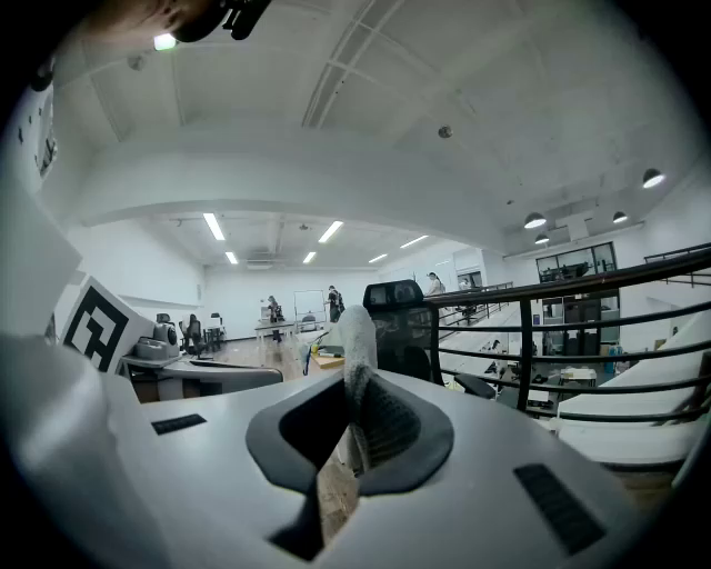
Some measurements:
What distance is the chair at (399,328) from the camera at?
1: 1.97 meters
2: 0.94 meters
2: 0.94 meters
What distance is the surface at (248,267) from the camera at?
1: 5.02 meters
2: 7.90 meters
1: 5.02 meters
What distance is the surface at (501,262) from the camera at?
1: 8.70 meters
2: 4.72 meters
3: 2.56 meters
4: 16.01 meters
2: 4.72 meters
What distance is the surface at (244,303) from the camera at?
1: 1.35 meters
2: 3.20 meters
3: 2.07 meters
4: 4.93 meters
4: 4.93 meters
